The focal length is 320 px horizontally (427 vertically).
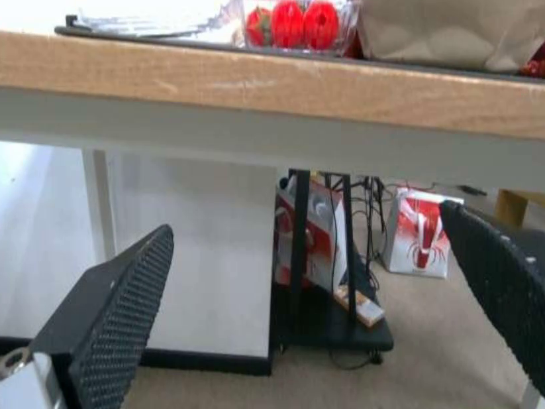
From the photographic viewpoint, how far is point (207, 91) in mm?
163

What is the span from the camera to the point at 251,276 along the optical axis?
0.921 m

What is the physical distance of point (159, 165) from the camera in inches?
32.93

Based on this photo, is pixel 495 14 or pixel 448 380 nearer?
pixel 495 14

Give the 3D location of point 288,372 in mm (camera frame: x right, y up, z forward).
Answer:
(52, -397, 1014)

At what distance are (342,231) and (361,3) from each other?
0.898m

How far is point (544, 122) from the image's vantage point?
0.160 meters

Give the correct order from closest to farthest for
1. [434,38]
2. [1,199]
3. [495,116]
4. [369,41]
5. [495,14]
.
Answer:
[495,116], [495,14], [434,38], [369,41], [1,199]

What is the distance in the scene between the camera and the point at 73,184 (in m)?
0.858

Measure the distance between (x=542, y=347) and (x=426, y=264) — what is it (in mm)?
1600

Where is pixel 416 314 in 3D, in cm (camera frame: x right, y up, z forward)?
(58.9, -33.8, 130.4)

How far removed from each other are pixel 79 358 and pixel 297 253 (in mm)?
978

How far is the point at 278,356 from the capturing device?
1066 millimetres

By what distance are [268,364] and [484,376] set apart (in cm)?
72.4

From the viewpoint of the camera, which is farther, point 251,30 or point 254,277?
point 254,277

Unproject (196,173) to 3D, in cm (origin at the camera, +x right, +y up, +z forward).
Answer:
(-19.6, 6.0, 84.2)

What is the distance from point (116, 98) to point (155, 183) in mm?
719

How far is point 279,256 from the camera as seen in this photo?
3.801 ft

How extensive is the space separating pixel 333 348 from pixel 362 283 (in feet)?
1.049

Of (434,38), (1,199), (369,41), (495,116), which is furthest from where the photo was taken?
(1,199)

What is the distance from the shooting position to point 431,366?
1.079 metres

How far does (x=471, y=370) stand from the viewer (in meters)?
1.080

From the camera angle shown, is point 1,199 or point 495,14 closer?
point 495,14
